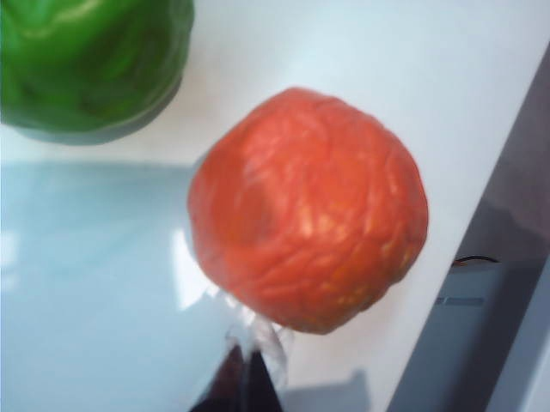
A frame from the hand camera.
> Where along the depth axis is the surface at (339, 390), counting from the camera?
Options: 0.160 metres | 0.262 metres | 0.098 metres
0.160 metres
> Which one's further back, the surface at (149, 332) or the surface at (31, 33)?
Options: the surface at (149, 332) | the surface at (31, 33)
the surface at (149, 332)
> How far does the surface at (516, 271) lie from the point of view of this shot?
Options: 0.886 metres | 0.409 metres | 0.189 metres
0.409 metres
> At what distance from the camera does the surface at (107, 390) appear?
Options: 0.139 metres | 0.090 metres | 0.212 metres
0.139 metres
> depth from camera for the surface at (95, 263)
Options: 0.142 metres | 0.084 metres
0.142 metres
> How distant is the surface at (31, 33) from the surface at (95, 263)?
Options: 0.043 metres | 0.319 metres | 0.163 metres | 0.083 metres
0.083 metres
